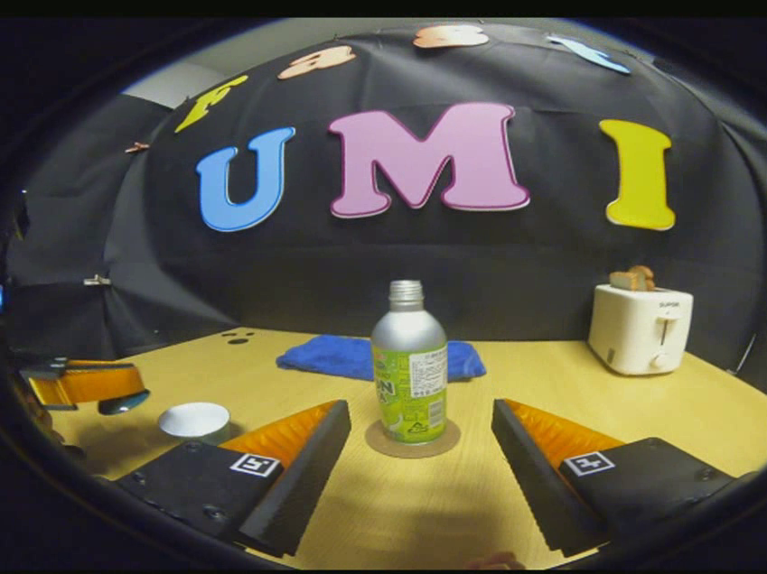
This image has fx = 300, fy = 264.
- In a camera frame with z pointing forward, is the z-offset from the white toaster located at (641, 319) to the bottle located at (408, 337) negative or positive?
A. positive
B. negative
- B
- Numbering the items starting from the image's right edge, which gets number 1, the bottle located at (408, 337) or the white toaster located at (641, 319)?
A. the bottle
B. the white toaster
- B
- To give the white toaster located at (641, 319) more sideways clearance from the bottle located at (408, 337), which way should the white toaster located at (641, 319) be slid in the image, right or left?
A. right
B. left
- A
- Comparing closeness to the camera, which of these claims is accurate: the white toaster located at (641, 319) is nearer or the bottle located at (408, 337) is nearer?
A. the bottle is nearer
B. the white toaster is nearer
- A
